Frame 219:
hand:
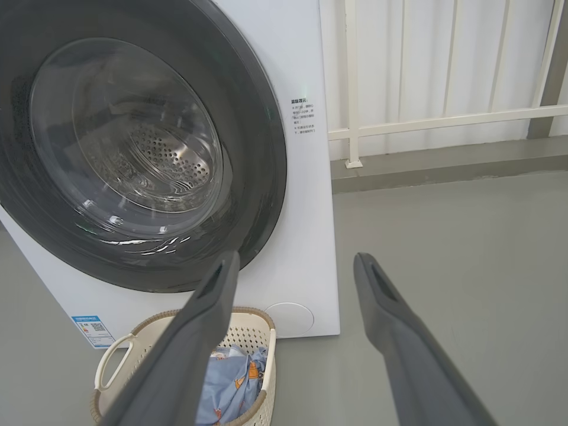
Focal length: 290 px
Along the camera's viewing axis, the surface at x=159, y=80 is 39.6 centimetres out.
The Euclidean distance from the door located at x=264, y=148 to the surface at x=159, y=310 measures 41.4 centimetres.
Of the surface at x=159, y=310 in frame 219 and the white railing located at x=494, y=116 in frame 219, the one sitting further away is the white railing located at x=494, y=116 in frame 219.
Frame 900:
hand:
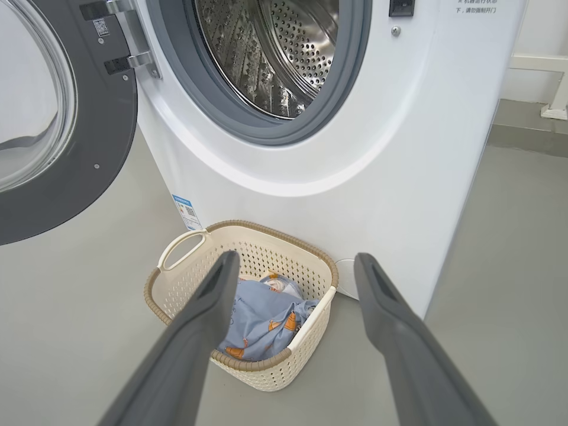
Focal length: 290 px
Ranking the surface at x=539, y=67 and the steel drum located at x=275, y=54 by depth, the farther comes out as the surface at x=539, y=67.
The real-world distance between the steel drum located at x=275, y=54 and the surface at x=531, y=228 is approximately 65.2 centimetres.
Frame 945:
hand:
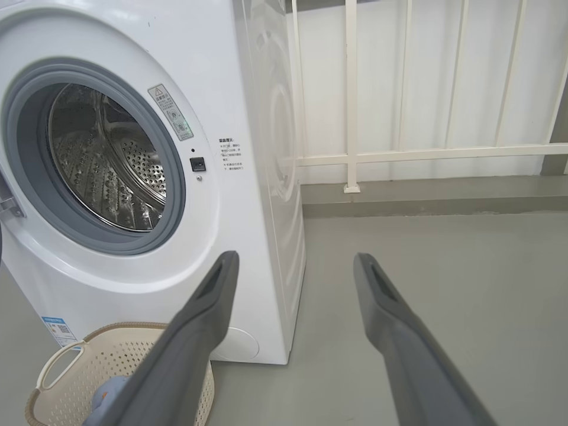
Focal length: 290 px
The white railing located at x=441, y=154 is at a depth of 111.4 centimetres.
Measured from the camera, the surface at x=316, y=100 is 115.5 centimetres away.
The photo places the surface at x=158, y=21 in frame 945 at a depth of 34.9 centimetres.
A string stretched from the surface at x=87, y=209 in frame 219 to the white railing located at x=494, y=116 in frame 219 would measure 137.2 centimetres.
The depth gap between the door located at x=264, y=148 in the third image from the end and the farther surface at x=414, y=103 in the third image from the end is 79.8 centimetres.
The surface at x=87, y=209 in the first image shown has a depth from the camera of 48.0 centimetres.
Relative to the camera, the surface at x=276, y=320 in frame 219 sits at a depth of 57.8 centimetres.
